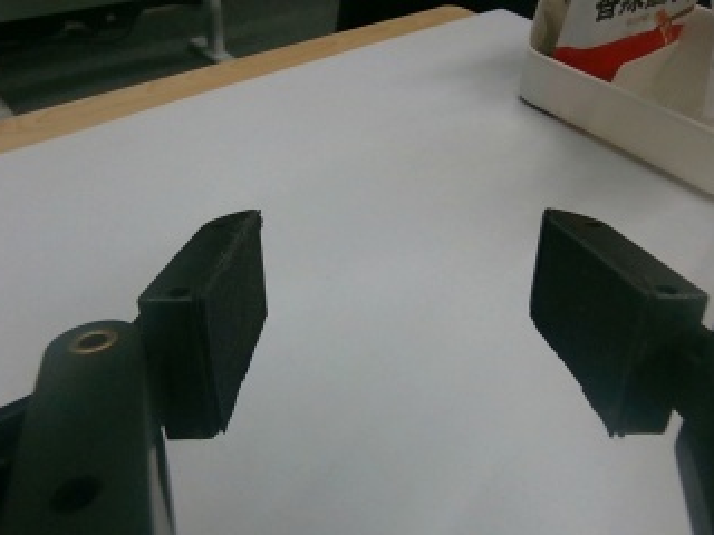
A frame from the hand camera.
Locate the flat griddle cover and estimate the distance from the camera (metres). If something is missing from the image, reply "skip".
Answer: skip
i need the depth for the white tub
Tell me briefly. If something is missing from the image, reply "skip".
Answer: In camera coordinates, the white tub has a depth of 0.376 m.
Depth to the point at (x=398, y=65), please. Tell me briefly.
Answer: The point at (x=398, y=65) has a depth from the camera of 0.484 m.
